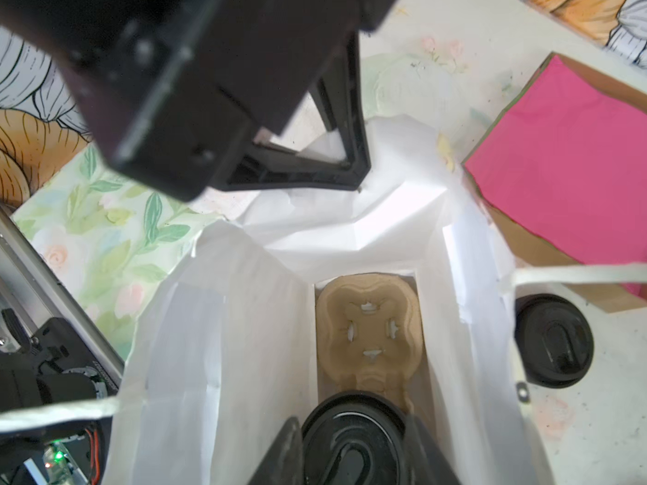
Can you measure the spot at (632, 287) to the round black lid at pixel (350, 462)?
a. 18 cm
b. 31 cm
b
Give me the range from the camera to the spot at (632, 287).
a. 45 cm
b. 17 cm
c. 27 cm
d. 10 cm
c
Distance of the round black lid at pixel (350, 462) from the lens?
a. 19 cm
b. 29 cm
c. 13 cm
a
Estimate the distance from the camera to the spot at (55, 187).
a. 44 cm
b. 27 cm
a
What's the camera depth reading for the spot at (571, 306)?
a. 29 cm
b. 15 cm
c. 105 cm
d. 55 cm
a
